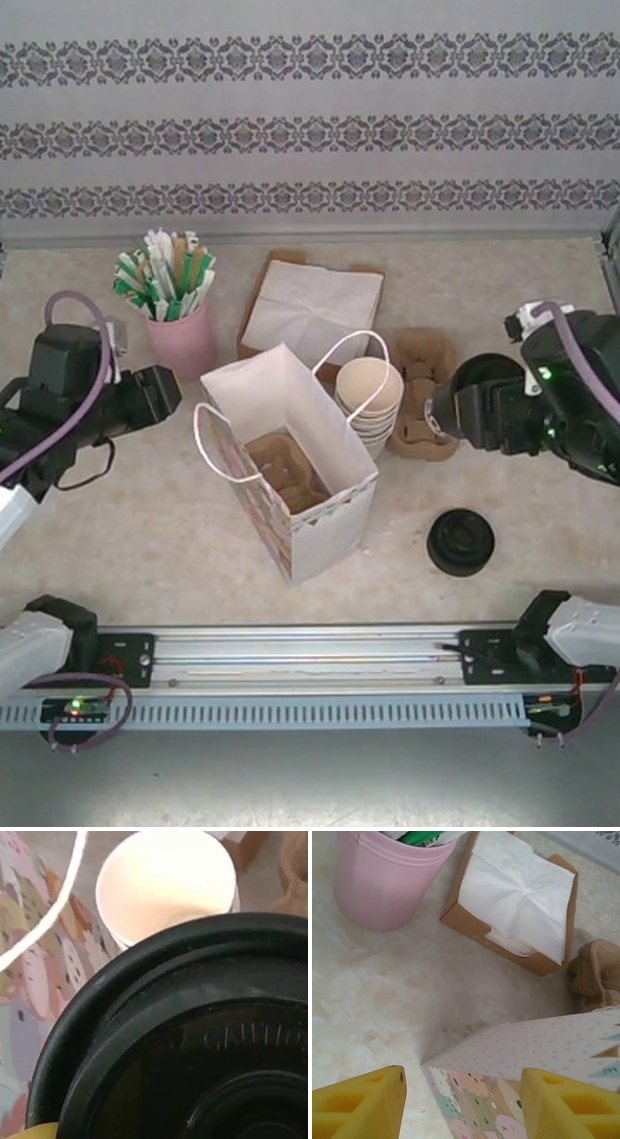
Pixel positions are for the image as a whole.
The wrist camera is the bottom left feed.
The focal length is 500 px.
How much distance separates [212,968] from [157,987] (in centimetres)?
1.0

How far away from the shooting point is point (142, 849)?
0.33m

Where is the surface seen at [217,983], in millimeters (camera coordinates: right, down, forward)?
(10, 0, 80)

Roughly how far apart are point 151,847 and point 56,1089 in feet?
0.83

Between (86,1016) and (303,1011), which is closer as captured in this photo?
(303,1011)

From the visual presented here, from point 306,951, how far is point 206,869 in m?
0.26

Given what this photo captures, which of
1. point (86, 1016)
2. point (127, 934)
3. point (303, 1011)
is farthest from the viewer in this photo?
point (127, 934)

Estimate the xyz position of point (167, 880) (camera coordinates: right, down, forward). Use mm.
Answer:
(10, -74, 359)

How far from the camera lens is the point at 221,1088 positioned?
0.266 feet

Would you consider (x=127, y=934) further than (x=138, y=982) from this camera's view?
Yes

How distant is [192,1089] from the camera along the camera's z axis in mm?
83

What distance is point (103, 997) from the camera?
10.0cm

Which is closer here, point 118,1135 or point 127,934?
point 118,1135

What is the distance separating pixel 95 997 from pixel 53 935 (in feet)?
0.84

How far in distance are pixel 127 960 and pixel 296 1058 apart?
3.7 cm

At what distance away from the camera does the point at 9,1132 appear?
232 mm

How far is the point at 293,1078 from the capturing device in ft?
0.26

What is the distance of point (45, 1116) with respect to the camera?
0.345 ft

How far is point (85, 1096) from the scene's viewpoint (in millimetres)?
85

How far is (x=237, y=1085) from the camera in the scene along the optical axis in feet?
0.26

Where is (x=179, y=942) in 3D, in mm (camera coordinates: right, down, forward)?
(5, -8, 93)

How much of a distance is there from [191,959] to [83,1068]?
0.03 m

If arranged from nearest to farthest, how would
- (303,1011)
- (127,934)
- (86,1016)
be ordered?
(303,1011) < (86,1016) < (127,934)
